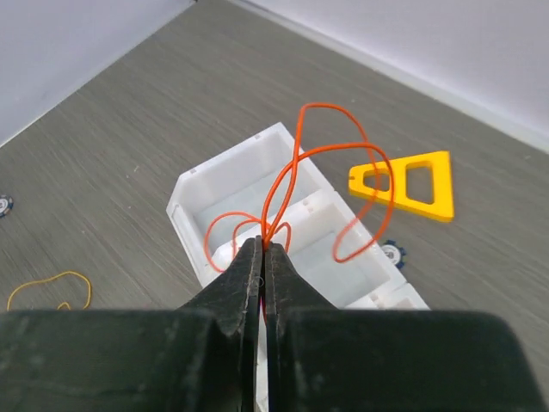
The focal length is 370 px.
Input: Can you estimate how far the blue poker chip near (x=398, y=252) is from the yellow triangle near (x=436, y=210) in cm? Reply in plain English.
Output: That's roughly 6.8 centimetres.
Input: is the yellow triangle near (x=436, y=210) over 13 centimetres wide
Output: No.
Input: Guess how far the yellow triangle near (x=436, y=210) is from the lens. Give it in cm. Reply in plain English.
Output: Around 44.3 centimetres.
